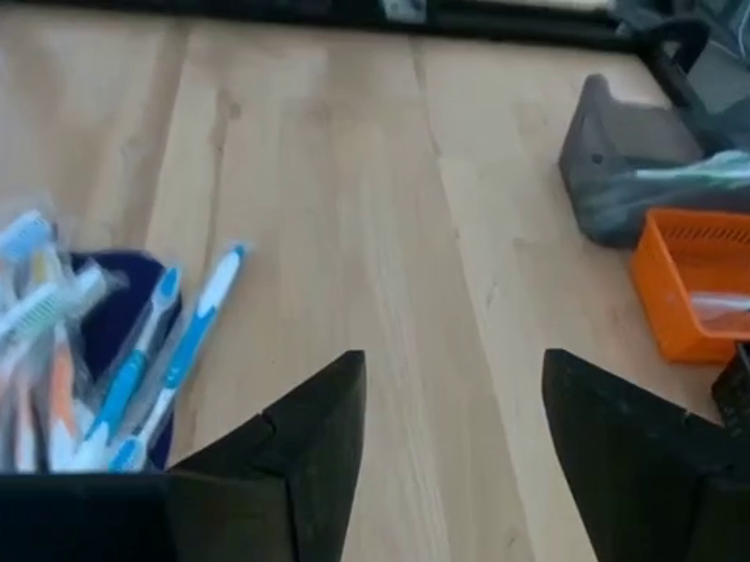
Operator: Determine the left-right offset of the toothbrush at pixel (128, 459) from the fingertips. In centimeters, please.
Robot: Left: 15.0cm.
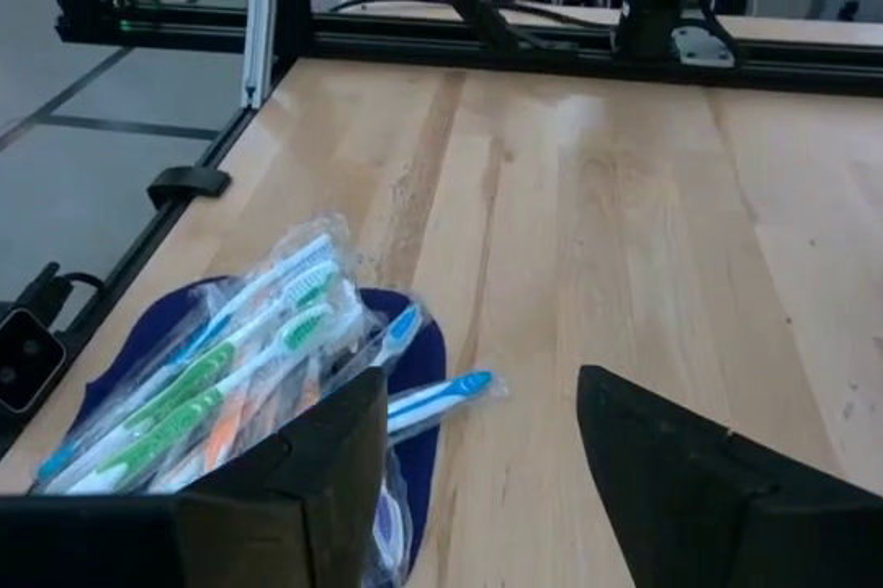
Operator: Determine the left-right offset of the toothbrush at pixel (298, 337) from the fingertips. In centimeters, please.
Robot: Left: 7.5cm.
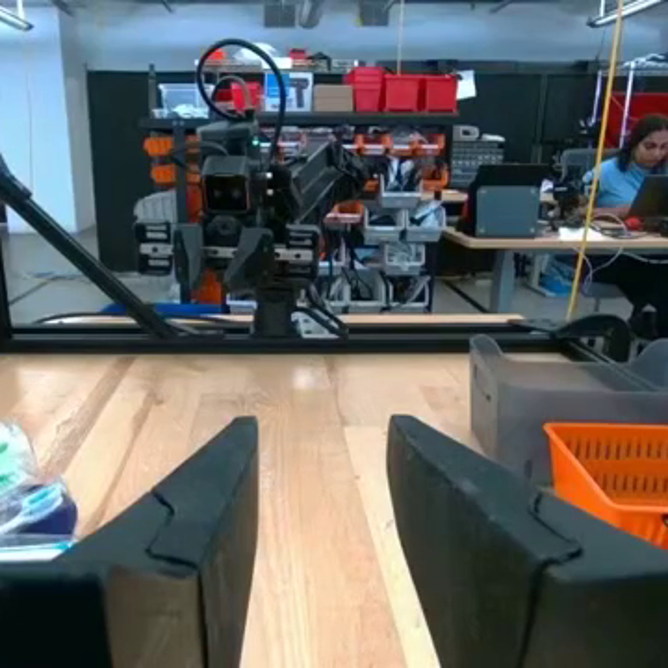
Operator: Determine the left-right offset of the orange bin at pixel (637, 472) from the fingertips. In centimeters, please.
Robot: Right: 26.0cm.
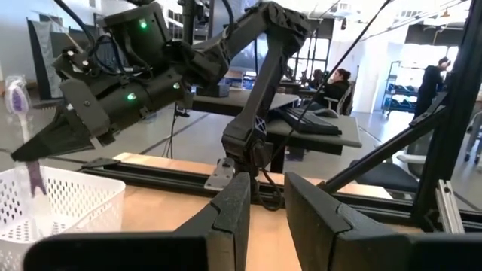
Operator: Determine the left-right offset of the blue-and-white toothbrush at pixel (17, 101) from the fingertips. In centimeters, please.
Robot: Left: 25.5cm.
